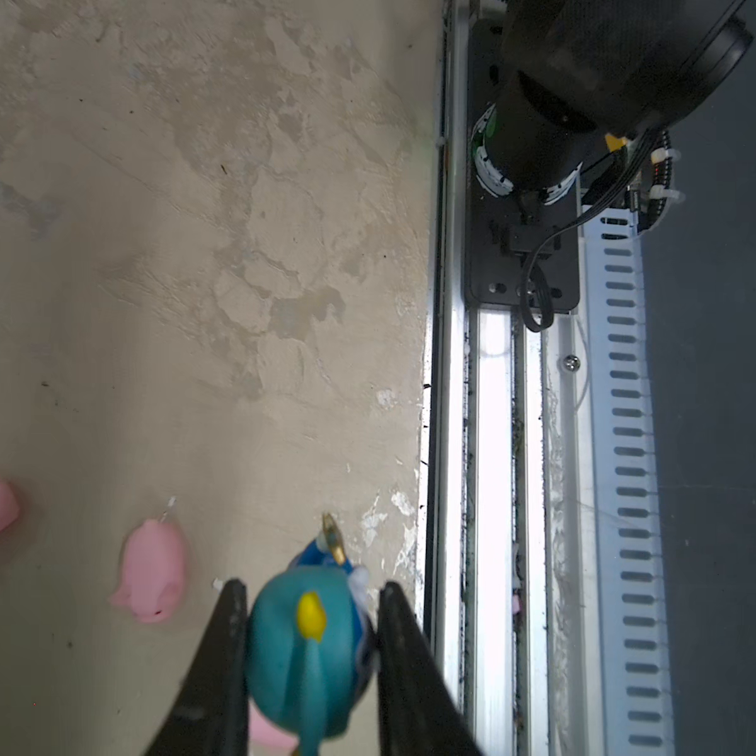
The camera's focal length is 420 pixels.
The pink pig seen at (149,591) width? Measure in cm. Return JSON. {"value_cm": 3.2}
